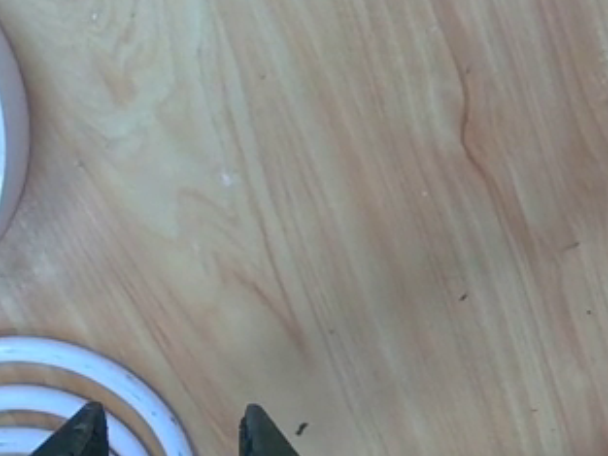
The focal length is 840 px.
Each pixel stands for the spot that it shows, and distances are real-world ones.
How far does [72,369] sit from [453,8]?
13.6cm

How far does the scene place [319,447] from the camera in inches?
9.48

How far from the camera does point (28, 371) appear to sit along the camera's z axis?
0.733 feet

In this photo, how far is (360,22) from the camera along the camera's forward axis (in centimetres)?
21.8

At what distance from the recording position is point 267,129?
0.220 meters

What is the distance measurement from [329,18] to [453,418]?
11.7 cm

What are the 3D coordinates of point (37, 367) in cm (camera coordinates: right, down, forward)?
(-7.4, 3.9, 22.4)

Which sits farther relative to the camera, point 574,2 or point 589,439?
point 589,439

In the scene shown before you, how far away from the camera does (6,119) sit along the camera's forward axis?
0.184 meters

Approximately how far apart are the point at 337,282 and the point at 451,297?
32 millimetres

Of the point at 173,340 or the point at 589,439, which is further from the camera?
the point at 589,439

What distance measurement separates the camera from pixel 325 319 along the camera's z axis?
0.233 m

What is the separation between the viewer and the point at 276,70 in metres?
0.217

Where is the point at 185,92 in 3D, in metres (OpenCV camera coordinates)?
(-0.031, -0.034, 0.215)

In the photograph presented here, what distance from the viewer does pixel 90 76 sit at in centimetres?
21.1

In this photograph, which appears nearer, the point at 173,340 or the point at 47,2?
the point at 47,2

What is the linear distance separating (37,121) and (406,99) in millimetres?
95

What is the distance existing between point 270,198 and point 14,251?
0.228 feet

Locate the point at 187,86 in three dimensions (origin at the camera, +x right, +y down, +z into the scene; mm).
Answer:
(-30, -36, 215)

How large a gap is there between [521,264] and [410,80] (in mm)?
60

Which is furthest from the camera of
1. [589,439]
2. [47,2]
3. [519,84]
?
[589,439]

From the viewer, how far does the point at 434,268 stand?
0.769 ft

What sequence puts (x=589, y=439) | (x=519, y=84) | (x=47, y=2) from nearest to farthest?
1. (x=47, y=2)
2. (x=519, y=84)
3. (x=589, y=439)
